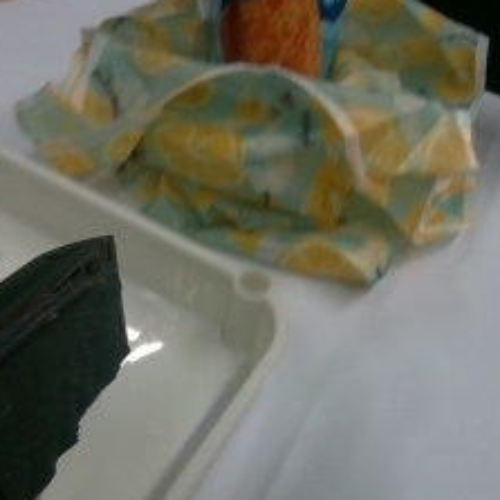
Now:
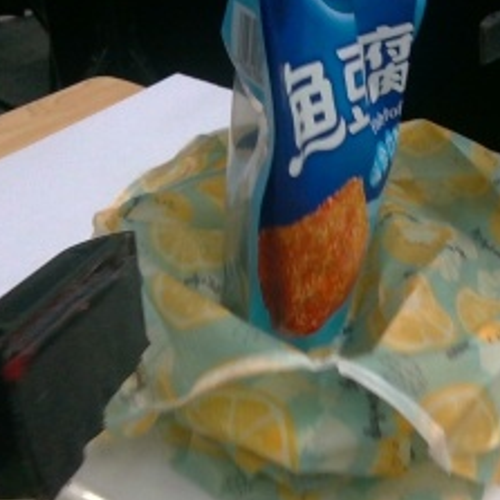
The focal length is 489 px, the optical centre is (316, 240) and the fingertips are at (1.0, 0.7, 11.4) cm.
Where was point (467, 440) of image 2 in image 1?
[380, 159]
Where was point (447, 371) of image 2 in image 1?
[365, 98]
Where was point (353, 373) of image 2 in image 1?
[288, 76]
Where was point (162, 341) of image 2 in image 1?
[138, 90]
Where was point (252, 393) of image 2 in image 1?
[209, 119]
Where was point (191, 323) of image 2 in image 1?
[162, 69]
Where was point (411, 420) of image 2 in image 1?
[332, 116]
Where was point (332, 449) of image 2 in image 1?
[271, 152]
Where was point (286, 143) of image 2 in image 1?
out of view
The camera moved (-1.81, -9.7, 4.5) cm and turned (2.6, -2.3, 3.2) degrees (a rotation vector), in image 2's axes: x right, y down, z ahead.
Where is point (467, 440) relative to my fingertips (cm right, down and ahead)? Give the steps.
In image 1: (380, 159)
Lens distortion: small
Corrected for the turn = (380, 159) rotated by (-2.6, 2.3, -3.2) degrees = (396, 177)
Disparity in y = 177 - 440 = -263 px
Pixels from centre = 177 - 240 = -63 px
Depth = (focal length * move down - pixels from centre * move ahead) / disparity = (489 * (-9.7) - (-63) * 4.5) / (-263) = (-4743.3 - (-283.5)) / (-263) = -4459.8 / (-263) = 17.0 cm
Right of the camera = (x - centre x) * depth / focal length = (467 - 316) * 17.0 / 489 = 5.2 cm
Down from the camera = (y - centre y) * depth / focal length = (440 - 240) * 17.0 / 489 = 7.0 cm
Offset = (right, down, depth) - fingertips = (5.2, 7.0, 17.0) - (1.0, 0.7, 11.4) = (4.2, 6.3, 5.6) cm
Between the fingers? no
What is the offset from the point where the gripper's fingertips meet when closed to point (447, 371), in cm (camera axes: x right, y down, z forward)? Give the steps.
In image 1: (365, 98)
Lens distortion: small
Corrected for the turn = (365, 98) rotated by (-2.6, 2.3, -3.2) degrees = (377, 118)
Disparity in y = 118 - 371 = -253 px
Pixels from centre = 118 - 240 = -122 px
Depth = (focal length * move down - pixels from centre * move ahead) / disparity = (489 * (-9.7) - (-122) * 4.5) / (-253) = (-4743.3 - (-549)) / (-253) = -4194.3 / (-253) = 16.6 cm
Right of the camera = (x - centre x) * depth / focal length = (447 - 316) * 16.6 / 489 = 4.4 cm
Down from the camera = (y - centre y) * depth / focal length = (371 - 240) * 16.6 / 489 = 4.4 cm
Offset = (right, down, depth) - fingertips = (4.4, 4.4, 16.6) - (1.0, 0.7, 11.4) = (3.4, 3.7, 5.2) cm
Between the fingers? no
